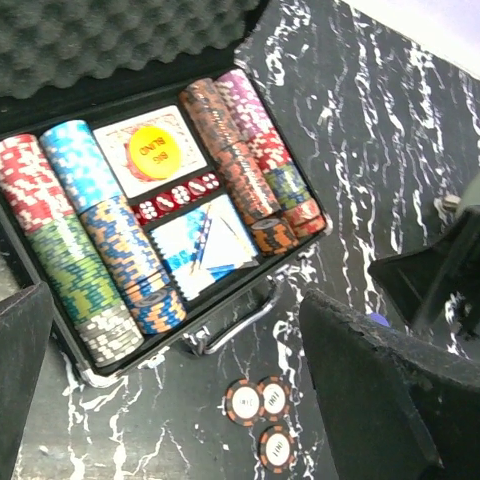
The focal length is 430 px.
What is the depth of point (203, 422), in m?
0.37
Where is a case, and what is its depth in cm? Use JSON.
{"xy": [23, 82], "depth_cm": 31.5}
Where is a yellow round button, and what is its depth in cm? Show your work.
Position in the image: (153, 145)
Opposite edges: (134, 133), (174, 172)
Apparent size = sqrt((174 - 134)**2 + (172 - 133)**2) = 56 px
Physical size ~ 4.8 cm
Depth = focal length * physical size / apparent size = 430 * 4.8 / 56 = 36.9 cm
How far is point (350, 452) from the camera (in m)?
0.10
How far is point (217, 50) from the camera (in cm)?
42.9
